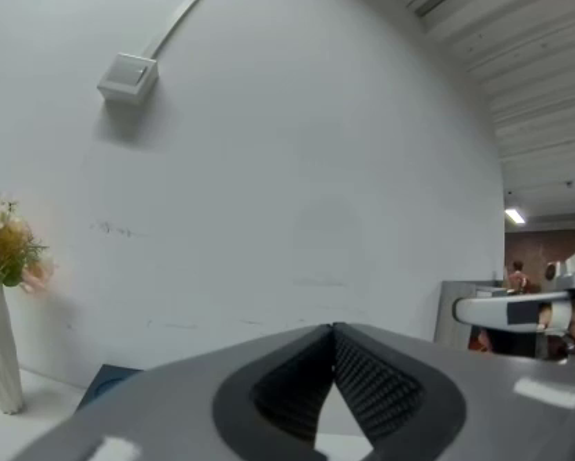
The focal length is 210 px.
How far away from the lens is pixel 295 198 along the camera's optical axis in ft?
1.46

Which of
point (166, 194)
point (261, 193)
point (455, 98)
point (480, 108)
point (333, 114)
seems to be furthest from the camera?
point (480, 108)

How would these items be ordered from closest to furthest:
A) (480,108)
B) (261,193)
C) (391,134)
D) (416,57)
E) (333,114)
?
(261,193), (333,114), (391,134), (416,57), (480,108)

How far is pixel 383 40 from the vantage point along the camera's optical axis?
23.58 inches

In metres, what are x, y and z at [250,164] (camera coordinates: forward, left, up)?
(0.413, 0.076, 0.134)

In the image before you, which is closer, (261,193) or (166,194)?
(166,194)

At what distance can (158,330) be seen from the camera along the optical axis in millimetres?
341

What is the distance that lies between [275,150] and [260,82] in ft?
0.56

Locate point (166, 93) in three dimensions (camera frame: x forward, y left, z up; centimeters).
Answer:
(35.4, 25.2, 26.8)

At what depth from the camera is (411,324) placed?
566 millimetres

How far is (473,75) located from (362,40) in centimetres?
133.7

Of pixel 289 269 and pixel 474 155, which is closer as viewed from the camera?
pixel 289 269

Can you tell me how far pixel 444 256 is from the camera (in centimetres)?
64.7

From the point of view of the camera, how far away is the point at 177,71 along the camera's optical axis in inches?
14.13

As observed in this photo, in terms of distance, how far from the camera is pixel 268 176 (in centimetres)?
42.6

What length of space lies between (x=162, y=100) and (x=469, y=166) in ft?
4.08

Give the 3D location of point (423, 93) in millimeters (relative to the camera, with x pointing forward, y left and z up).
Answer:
(666, -560, 595)

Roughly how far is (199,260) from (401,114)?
0.75 meters

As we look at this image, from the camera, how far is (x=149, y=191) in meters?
0.35

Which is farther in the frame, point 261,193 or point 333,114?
point 333,114

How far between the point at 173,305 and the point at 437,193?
867 mm

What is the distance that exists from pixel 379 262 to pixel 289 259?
26.0 cm

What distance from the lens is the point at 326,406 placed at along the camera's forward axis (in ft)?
1.45
